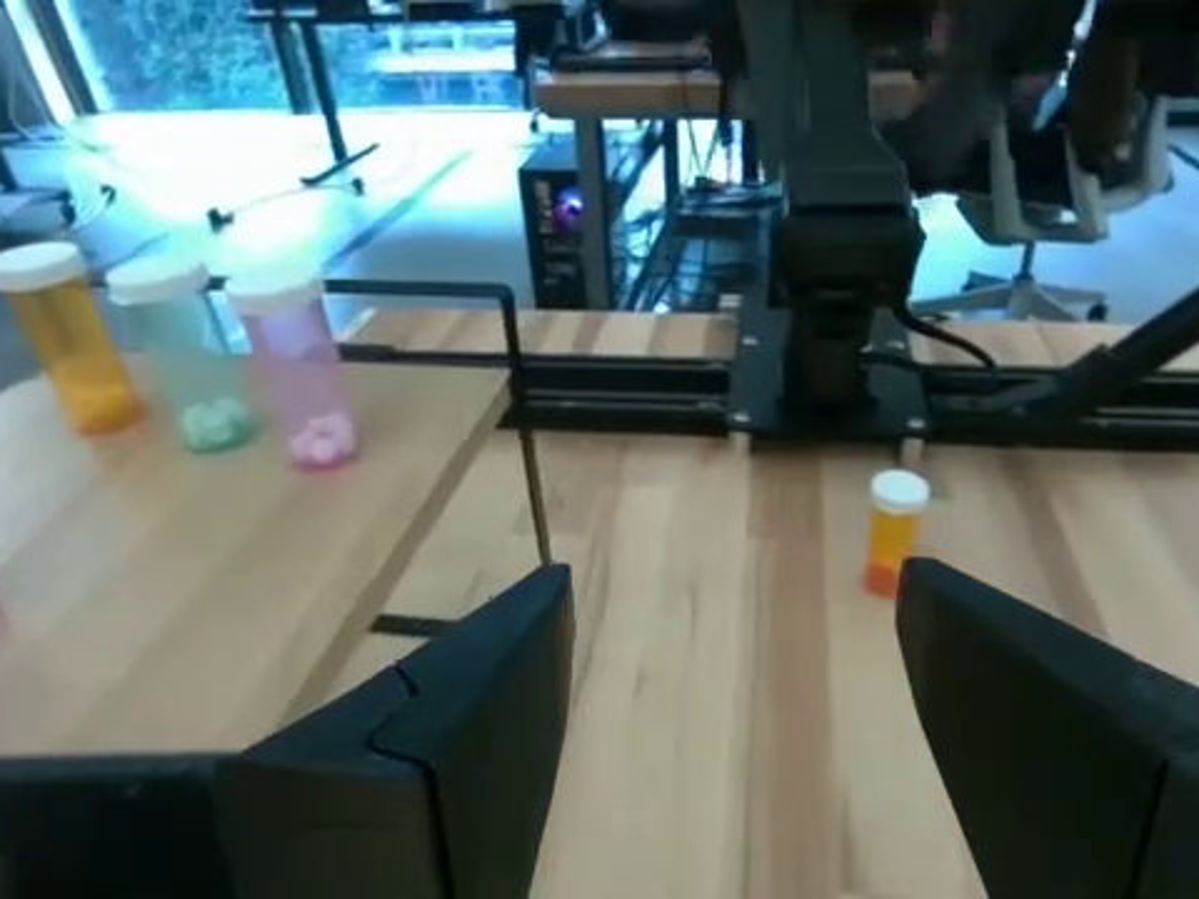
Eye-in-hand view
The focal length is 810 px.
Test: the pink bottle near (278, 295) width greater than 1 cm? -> yes
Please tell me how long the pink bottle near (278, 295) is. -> 6.3 cm
